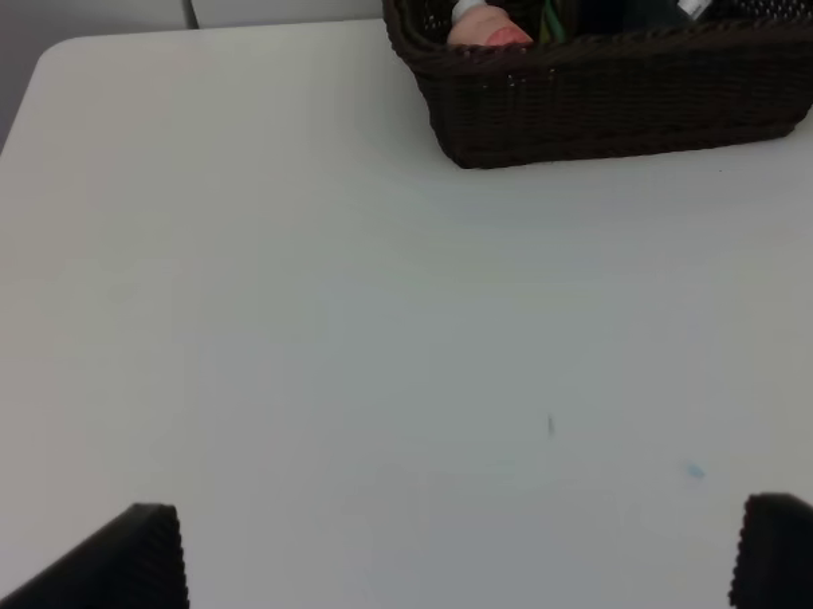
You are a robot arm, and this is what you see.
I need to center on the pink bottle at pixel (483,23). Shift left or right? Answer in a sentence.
Horizontally, the pink bottle at pixel (483,23) is offset from the gripper to the right.

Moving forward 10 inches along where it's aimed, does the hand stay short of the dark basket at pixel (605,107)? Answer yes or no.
yes

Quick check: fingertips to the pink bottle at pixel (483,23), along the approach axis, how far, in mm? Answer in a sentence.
The fingertips would draw even with the pink bottle at pixel (483,23) after a forward move of 421 millimeters.

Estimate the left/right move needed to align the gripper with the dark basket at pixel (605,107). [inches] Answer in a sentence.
I need to move sideways to line up with the dark basket at pixel (605,107), and the move is 3.8 inches right.

